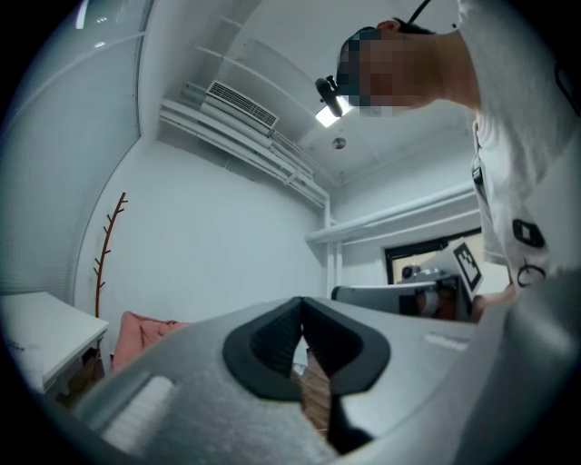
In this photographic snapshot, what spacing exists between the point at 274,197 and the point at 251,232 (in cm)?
78.5

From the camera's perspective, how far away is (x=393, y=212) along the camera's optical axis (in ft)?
4.884

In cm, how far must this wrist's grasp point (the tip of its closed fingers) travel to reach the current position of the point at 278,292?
207.1

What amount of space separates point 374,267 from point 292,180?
1.971 m

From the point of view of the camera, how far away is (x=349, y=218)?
2.425m

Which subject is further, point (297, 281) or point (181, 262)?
point (297, 281)

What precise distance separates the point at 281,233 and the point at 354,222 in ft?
3.793

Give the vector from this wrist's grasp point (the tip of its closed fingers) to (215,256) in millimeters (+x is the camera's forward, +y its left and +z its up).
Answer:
(1404, 963, -230)

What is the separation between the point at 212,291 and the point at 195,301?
0.229m

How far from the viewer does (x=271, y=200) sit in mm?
2265

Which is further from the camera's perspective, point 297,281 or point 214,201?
point 297,281

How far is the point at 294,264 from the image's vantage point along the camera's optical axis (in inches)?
90.90

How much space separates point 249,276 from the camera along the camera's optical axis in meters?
1.747

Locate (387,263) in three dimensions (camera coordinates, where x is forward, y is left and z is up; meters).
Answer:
(2.078, -1.605, -0.531)

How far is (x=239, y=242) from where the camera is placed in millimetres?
1755

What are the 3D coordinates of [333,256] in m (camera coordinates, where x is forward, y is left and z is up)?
(2.463, -0.727, -0.434)

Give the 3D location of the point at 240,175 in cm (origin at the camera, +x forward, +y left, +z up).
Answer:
(194.3, 83.9, 89.1)

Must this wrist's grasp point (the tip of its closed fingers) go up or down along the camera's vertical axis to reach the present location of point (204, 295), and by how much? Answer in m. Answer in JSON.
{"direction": "down", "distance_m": 0.664}

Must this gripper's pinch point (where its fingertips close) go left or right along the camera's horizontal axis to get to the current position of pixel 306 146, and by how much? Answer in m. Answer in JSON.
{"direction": "right", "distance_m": 0.196}

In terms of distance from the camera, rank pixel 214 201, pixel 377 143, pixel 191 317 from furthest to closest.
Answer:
pixel 377 143, pixel 214 201, pixel 191 317

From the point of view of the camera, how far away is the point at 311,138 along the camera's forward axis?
1.944m

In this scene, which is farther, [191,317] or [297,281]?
[297,281]

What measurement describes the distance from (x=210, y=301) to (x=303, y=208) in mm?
2252

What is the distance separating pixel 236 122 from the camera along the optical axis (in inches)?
52.00

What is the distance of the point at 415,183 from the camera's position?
166.8 cm

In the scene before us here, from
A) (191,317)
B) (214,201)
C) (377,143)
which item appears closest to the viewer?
(191,317)

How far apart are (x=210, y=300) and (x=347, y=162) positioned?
311.2 cm
